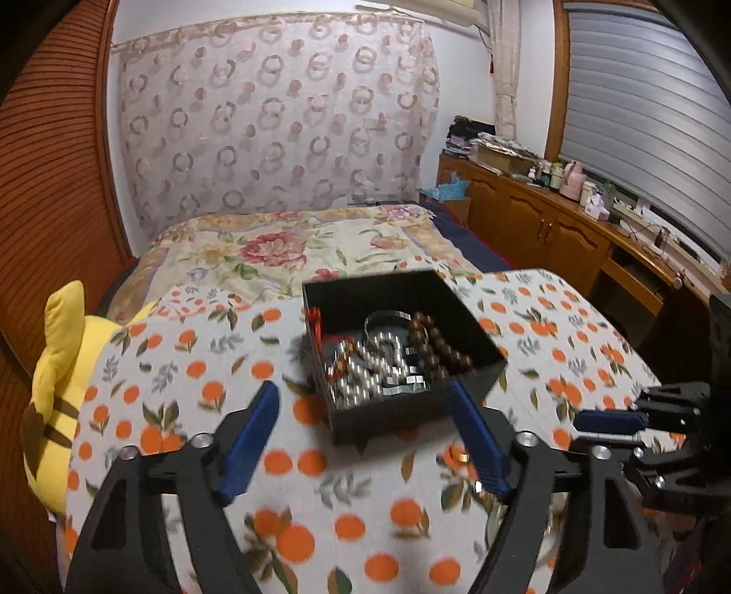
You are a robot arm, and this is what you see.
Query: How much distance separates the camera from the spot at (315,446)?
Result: 18.3 cm.
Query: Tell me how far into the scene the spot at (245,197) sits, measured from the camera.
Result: 173.7 cm.
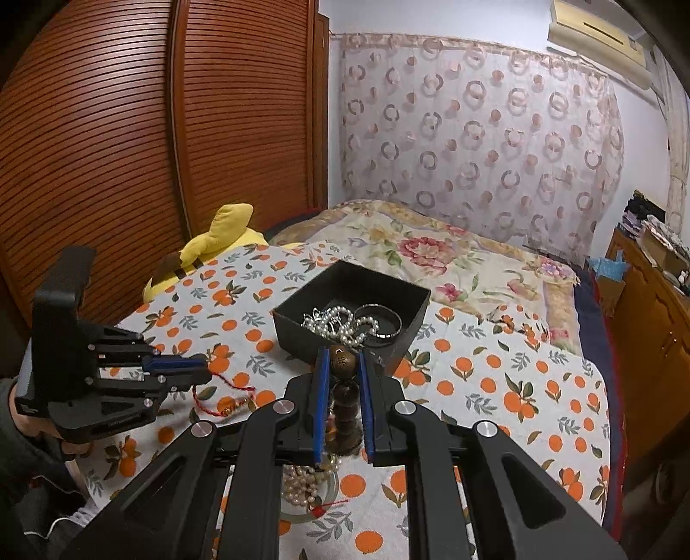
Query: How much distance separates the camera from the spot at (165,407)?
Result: 21.8 cm.
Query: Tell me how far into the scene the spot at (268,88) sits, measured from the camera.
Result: 83.4 cm.
